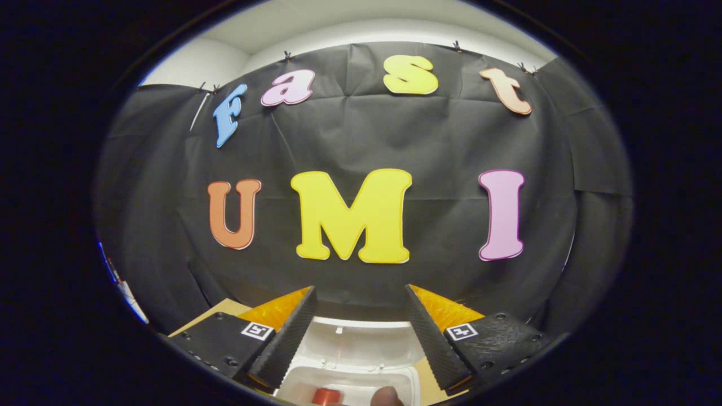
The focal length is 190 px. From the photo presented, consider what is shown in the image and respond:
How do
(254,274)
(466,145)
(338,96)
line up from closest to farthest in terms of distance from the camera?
(466,145)
(338,96)
(254,274)

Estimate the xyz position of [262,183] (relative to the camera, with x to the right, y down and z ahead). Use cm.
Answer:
(-34.3, -10.1, 53.5)

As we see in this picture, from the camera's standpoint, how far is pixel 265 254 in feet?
1.798

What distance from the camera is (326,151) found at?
491 mm

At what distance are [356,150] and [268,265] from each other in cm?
52.7

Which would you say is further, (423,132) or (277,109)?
(277,109)

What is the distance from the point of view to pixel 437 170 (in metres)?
0.452

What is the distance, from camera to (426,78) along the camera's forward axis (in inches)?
16.90

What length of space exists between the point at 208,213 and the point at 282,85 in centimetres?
68.0

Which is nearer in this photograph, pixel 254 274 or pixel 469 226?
pixel 469 226

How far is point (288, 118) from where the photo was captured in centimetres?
50.6

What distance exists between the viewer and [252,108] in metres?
0.525

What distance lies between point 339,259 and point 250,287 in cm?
44.5

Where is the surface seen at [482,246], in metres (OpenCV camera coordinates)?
(0.342, 0.120, 0.426)

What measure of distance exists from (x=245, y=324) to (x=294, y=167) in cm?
52.2

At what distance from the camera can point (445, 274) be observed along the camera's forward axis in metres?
0.457

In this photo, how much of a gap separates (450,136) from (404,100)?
0.194 metres

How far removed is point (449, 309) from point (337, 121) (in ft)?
1.855

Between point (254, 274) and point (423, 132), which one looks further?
point (254, 274)

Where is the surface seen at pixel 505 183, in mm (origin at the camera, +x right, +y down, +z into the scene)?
(408, -86, 396)

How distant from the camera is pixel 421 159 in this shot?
45.8 centimetres

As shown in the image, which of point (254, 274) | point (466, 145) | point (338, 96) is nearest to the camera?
point (466, 145)

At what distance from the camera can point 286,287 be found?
54.6 cm
